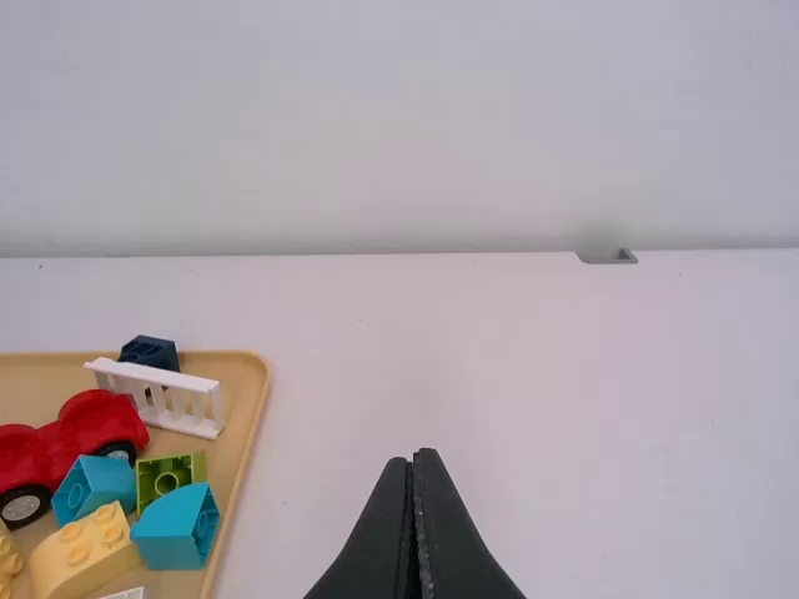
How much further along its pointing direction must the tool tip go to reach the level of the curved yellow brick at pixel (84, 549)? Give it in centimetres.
9.7cm.
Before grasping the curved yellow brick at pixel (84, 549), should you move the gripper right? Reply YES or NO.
NO.
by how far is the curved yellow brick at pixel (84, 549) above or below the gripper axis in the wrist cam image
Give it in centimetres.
Down 15.0cm.
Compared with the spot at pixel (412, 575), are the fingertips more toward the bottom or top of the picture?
Top.
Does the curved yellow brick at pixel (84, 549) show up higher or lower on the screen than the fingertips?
Lower.
